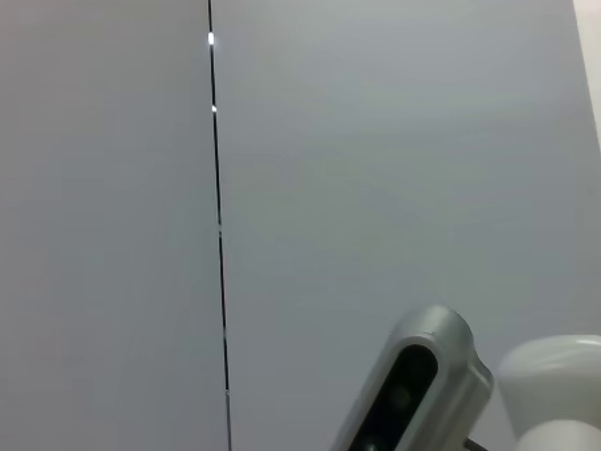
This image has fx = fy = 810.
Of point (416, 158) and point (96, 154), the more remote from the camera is point (416, 158).
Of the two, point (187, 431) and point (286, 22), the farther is point (286, 22).
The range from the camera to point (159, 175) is 31.8 inches.
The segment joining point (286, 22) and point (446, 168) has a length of 10.6 inches.
